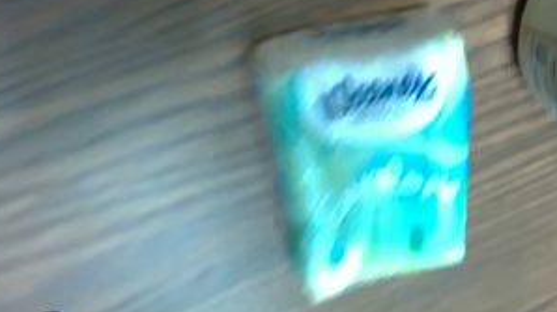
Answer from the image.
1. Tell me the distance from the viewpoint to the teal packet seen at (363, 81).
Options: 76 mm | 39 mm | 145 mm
145 mm
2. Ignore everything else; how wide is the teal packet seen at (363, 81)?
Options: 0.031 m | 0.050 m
0.050 m
